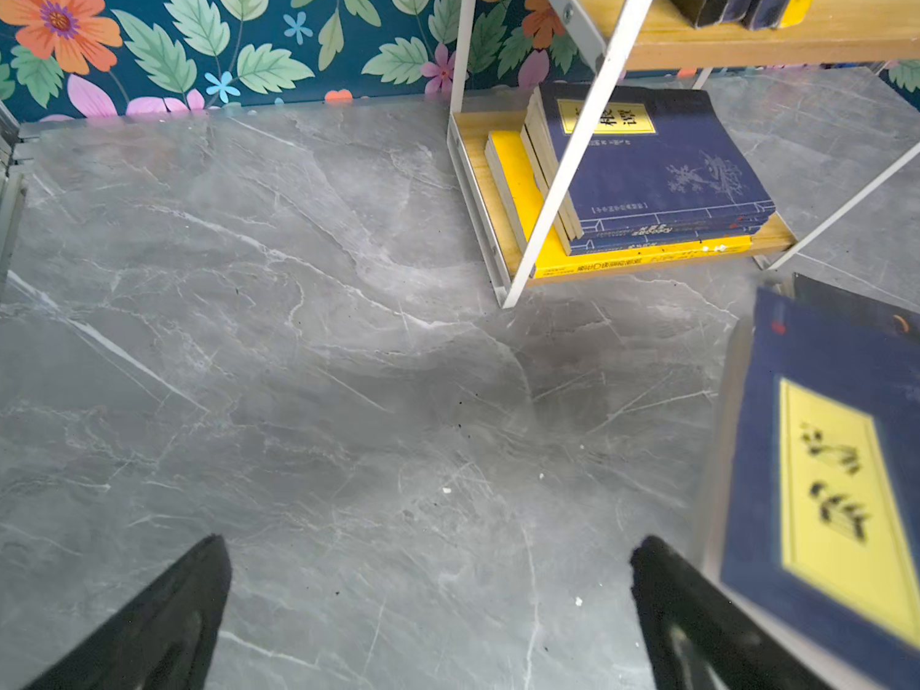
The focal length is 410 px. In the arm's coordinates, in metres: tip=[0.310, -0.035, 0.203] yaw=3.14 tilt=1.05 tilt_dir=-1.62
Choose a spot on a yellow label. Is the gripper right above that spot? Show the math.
Yellow label: at (844, 542)
Going straight down, the gripper lands at: (410, 591)
Offset right in the picture ≈ 0.124 m
Offset up in the picture ≈ 0.006 m
Picture right, in the arm's axes = (cos(yaw), sin(yaw)) = (cos(3.14), sin(3.14)) = (-1.000, 0.002)
Picture up, in the arm's axes = (-sin(yaw), cos(yaw)) = (-0.002, -1.000)
Move = offset right × picture right + offset up × picture up = 0.124 × (-1.000, 0.002) + 0.006 × (-0.002, -1.000) = (-0.124, -0.006) m
New position = tip + move = (0.310, -0.035) + (-0.124, -0.006) = (0.186, -0.041) m
Distance to move = √((-0.124)² + (-0.006)²) = 0.124 m
Lined up (within 0.02 m)? 0.124 ≥ 0.02, so no
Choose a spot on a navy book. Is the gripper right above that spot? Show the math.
Navy book: at (885, 534)
Going straight down, the gripper lands at: (410, 591)
Offset right in the picture ≈ 0.138 m
Offset up in the picture ≈ 0.008 m
Picture right, in the arm's axes = (cos(yaw), sin(yaw)) = (cos(3.14), sin(3.14)) = (-1.000, 0.002)
Picture up, in the arm's axes = (-sin(yaw), cos(yaw)) = (-0.002, -1.000)
Move = offset right × picture right + offset up × picture up = 0.138 × (-1.000, 0.002) + 0.008 × (-0.002, -1.000) = (-0.138, -0.008) m
New position = tip + move = (0.310, -0.035) + (-0.138, -0.008) = (0.172, -0.043) m
Distance to move = √((-0.138)² + (-0.008)²) = 0.138 m
Lined up (within 0.02 m)? 0.138 ≥ 0.02, so no
